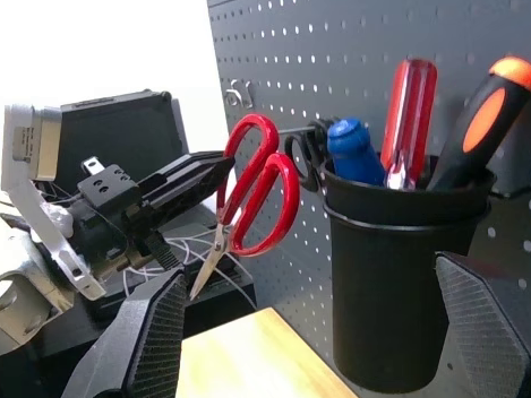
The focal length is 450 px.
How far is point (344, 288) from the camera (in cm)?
21.4
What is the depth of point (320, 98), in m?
0.37
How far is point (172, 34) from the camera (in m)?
1.21
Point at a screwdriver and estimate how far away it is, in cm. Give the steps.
Position in the image: (488, 117)
Opposite edges: (460, 114), (501, 140)
Span in the image = sqrt((501 - 460)^2 + (140 - 114)^2) = 49 px
True span: about 2.2 cm
Depth = focal length * true span / span in the image = 450 * 2.2 / 49 = 20.2 cm
